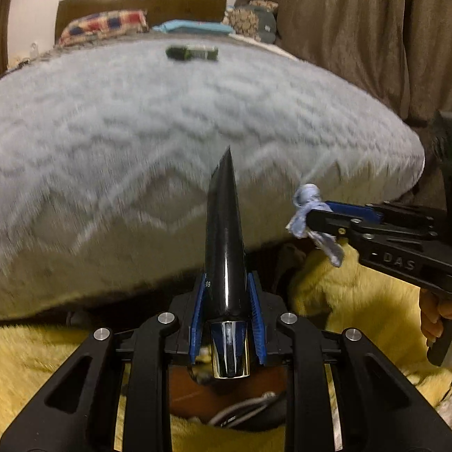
- Does `assert z(the dark green wrapper) >= z(the black squeeze tube)` pass, with z the distance along the camera's optical axis?
= yes
- Would a camera move just long enough to touch the black squeeze tube be too short to touch the dark green wrapper?
= yes
